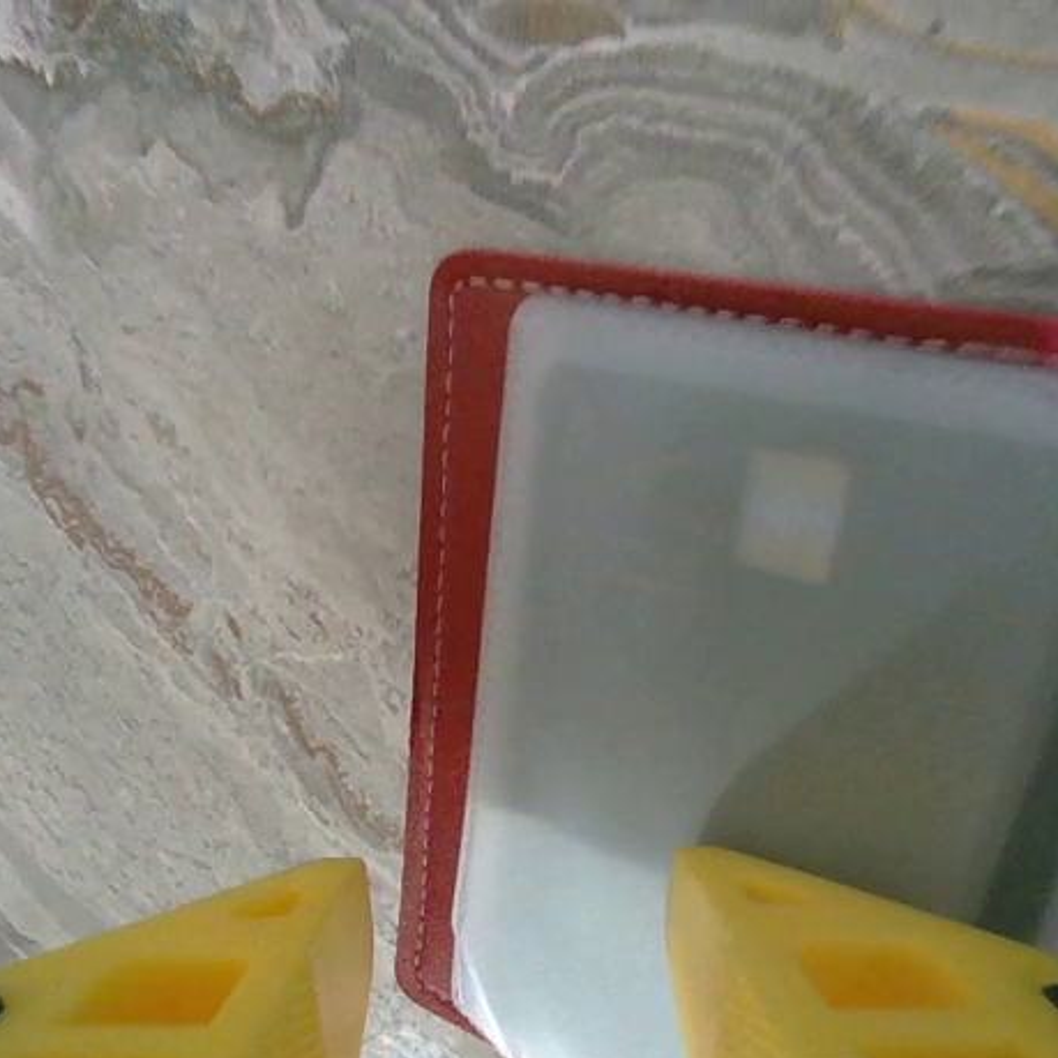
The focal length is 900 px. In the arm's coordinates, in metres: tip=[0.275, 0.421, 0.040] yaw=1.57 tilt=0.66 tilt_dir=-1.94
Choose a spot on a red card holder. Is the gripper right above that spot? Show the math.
Red card holder: at (462, 577)
Where the gripper would land: (580, 844)
Error right in the picture ≈ -0.019 m
Error up in the picture ≈ 0.028 m
Picture right, in the arm's axes = (cos(yaw), sin(yaw)) = (cos(1.57), sin(1.57)) = (0.001, 1.000)
Picture up, in the arm's axes = (-sin(yaw), cos(yaw)) = (-1.000, 0.001)
Move = error right × picture right + error up × picture up = -0.019 × (0.001, 1.000) + 0.028 × (-1.000, 0.001) = (-0.028, -0.019) m
Goal = tip + move = (0.275, 0.421) + (-0.028, -0.019) = (0.247, 0.402) m
Length of the move = √((-0.028)² + (-0.019)²) = 0.034 m
Lined up (within 0.02 m)? 0.034 ≥ 0.02, so no
